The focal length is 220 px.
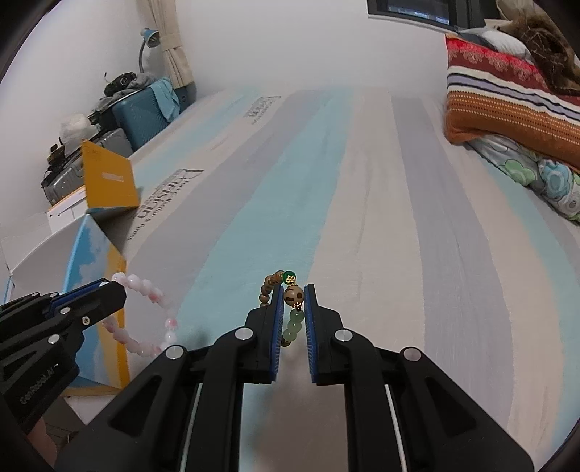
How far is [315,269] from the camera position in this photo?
0.281 m

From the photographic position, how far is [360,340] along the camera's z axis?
0.250 ft

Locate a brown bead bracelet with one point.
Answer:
[290,309]

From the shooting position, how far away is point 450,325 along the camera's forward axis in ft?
0.665

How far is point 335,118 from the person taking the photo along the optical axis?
67.1 centimetres

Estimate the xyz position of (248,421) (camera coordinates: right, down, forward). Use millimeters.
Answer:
(-47, 181, 160)

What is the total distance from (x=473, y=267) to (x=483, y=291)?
0.142 feet

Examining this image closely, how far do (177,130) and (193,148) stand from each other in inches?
10.28

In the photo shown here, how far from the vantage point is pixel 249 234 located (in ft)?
1.107

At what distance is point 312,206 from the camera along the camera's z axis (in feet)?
1.227

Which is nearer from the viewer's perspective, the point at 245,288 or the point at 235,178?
the point at 245,288

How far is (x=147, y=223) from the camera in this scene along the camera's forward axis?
38.1 centimetres

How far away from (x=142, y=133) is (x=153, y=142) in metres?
0.236

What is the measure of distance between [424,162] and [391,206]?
0.231m

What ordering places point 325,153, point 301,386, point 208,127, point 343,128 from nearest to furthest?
point 301,386
point 325,153
point 343,128
point 208,127

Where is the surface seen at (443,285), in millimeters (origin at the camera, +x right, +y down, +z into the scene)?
(192, 63, 242)

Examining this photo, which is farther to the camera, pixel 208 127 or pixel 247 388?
pixel 208 127

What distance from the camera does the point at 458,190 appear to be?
390 millimetres
